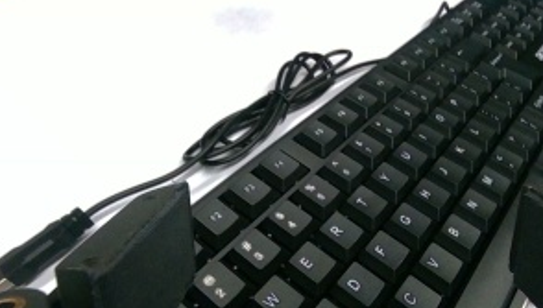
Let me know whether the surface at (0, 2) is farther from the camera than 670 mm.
no

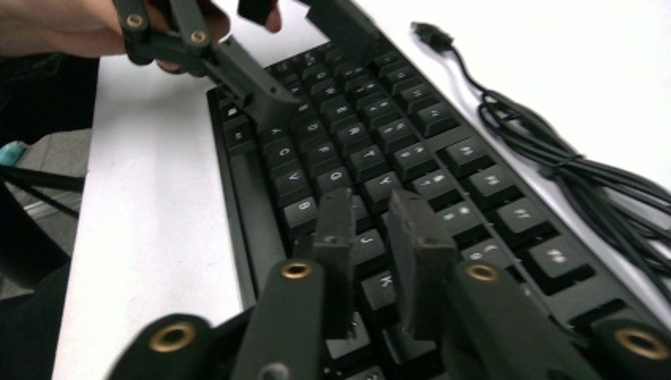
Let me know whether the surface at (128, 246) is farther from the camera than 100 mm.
yes

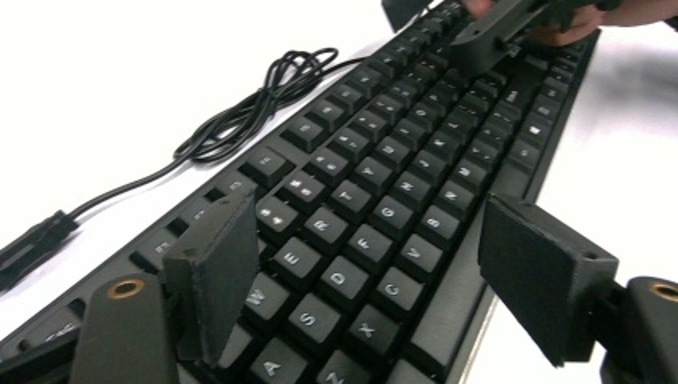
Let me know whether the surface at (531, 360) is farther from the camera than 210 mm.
no

